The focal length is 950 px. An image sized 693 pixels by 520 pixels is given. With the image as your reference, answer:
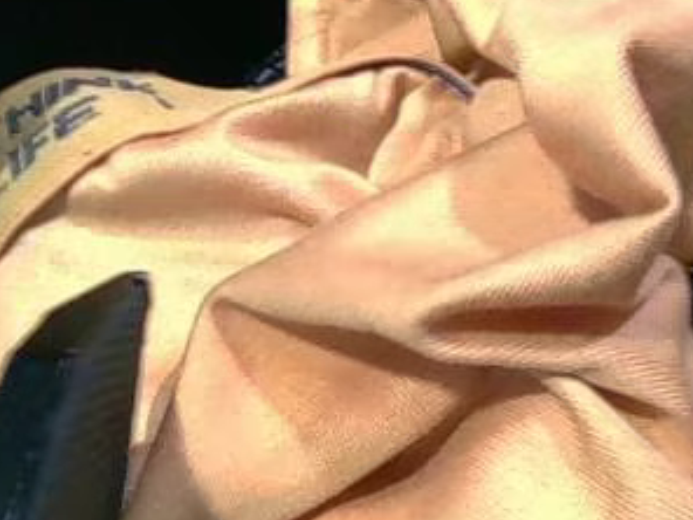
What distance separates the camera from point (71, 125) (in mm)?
140

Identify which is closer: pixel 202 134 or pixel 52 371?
pixel 52 371

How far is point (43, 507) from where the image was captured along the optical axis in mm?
76

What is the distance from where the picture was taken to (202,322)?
106 millimetres

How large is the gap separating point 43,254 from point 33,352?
1.54 inches

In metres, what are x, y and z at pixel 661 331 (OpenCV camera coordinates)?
(0.032, 0.007, 0.099)

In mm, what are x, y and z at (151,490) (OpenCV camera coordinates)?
(-21, 24, 103)

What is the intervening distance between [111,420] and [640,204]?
0.06 meters

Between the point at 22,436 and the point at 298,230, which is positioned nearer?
the point at 22,436

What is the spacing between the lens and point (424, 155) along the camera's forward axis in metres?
0.12

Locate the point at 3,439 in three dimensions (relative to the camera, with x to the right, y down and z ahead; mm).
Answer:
(-30, 15, 82)

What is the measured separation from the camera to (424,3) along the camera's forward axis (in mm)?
135

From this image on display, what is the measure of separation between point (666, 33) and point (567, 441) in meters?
0.04

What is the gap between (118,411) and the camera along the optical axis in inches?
3.97

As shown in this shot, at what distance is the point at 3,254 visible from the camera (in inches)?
5.26

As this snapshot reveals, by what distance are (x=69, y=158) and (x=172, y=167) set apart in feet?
0.06

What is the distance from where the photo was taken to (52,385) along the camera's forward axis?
3.49 inches

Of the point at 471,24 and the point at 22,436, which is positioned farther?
the point at 471,24

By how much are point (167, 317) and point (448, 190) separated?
4.3 cm

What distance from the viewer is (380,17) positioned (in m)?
0.14

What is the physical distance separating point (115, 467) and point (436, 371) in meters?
0.04
